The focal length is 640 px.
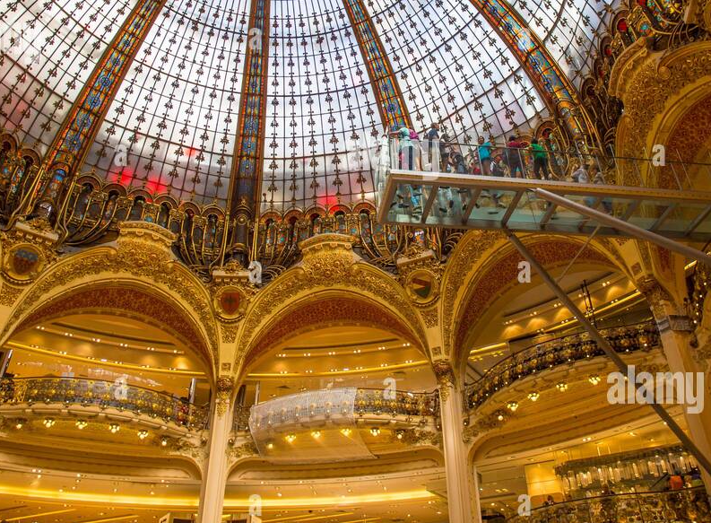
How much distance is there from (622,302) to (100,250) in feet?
60.3

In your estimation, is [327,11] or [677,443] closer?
[677,443]

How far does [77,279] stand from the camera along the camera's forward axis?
23428mm

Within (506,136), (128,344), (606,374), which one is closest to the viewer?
(606,374)

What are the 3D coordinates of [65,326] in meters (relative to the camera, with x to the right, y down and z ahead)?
(-11.23, 2.43, 25.88)

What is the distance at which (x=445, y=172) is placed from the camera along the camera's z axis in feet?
41.7

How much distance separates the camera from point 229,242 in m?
25.4

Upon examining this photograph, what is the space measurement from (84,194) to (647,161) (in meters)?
19.4

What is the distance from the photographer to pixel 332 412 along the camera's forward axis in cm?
2187

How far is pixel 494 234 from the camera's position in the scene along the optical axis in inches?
843

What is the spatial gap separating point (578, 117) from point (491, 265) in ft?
19.1

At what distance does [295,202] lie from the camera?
85.0ft

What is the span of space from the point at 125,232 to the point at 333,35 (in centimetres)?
1072

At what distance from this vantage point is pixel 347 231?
2484 cm

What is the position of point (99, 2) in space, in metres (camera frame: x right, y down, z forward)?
(-9.09, -9.22, 22.35)

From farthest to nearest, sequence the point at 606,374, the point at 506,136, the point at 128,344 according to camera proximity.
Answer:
the point at 128,344 → the point at 506,136 → the point at 606,374

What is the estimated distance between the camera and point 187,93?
80.3 feet

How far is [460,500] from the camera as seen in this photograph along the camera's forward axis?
2010cm

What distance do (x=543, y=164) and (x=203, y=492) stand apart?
51.4ft

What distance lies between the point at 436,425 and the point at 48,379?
12666 millimetres

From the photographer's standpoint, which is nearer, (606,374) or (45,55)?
(606,374)

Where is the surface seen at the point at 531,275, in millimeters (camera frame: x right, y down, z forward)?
(6184, 476, 22158)

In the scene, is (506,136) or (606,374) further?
(506,136)
